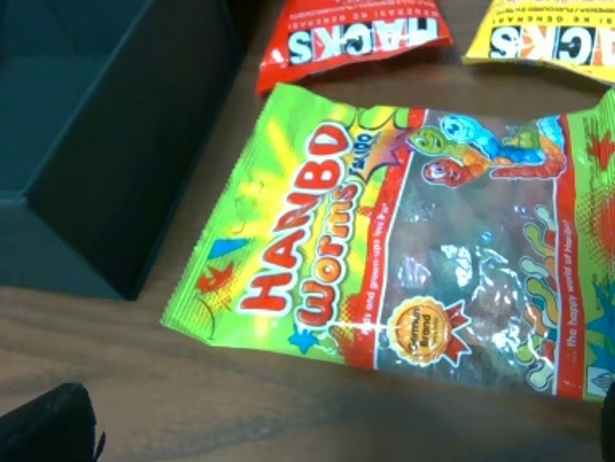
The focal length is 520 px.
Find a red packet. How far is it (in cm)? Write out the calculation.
Pixel: (361, 15)
Opposite edges: (279, 19), (436, 6)
Size in pixels = sqrt((436 - 279)^2 + (19 - 6)^2) = 158 px
Real size: about 9.2 cm
Depth = focal length * real size / size in pixels = 520 * 9.2 / 158 = 30.3 cm
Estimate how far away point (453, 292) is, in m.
0.199
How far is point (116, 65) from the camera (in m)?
0.214
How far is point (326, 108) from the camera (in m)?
0.272
